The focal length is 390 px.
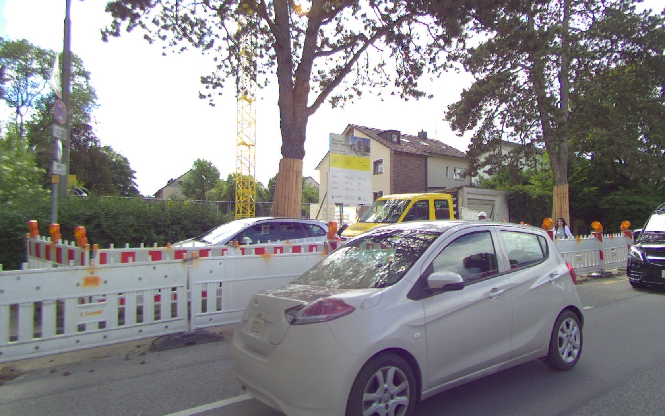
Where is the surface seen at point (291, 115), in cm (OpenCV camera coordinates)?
(-127, -274, 1213)

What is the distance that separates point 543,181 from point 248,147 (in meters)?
29.3

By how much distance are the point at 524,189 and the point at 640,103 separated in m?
7.38

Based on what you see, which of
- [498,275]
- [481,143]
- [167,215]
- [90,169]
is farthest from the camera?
[90,169]

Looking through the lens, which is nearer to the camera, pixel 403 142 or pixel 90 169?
pixel 403 142

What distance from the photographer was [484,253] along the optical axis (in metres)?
4.72

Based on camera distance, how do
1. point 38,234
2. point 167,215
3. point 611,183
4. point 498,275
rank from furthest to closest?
point 611,183 > point 167,215 > point 38,234 > point 498,275

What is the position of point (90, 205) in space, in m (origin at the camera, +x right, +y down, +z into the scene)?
(-5.57, -0.07, 8.96)

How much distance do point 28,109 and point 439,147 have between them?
60972 mm

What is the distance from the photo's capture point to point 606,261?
11567 mm

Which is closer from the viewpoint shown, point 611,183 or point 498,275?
point 498,275

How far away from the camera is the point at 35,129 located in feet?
195

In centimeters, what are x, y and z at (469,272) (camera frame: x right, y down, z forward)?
(116, 53, 333)

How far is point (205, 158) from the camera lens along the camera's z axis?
6847 centimetres

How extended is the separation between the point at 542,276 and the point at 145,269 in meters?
4.46

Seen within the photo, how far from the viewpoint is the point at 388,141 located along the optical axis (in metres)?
34.9

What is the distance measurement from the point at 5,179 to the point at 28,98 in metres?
64.6

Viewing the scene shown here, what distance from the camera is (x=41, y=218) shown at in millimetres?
7729

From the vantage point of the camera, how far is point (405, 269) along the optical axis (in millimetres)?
4434

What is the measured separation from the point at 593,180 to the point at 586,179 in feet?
3.30

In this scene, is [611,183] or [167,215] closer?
[167,215]

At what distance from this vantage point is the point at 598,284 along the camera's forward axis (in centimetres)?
898

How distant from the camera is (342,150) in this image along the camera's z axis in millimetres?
14841
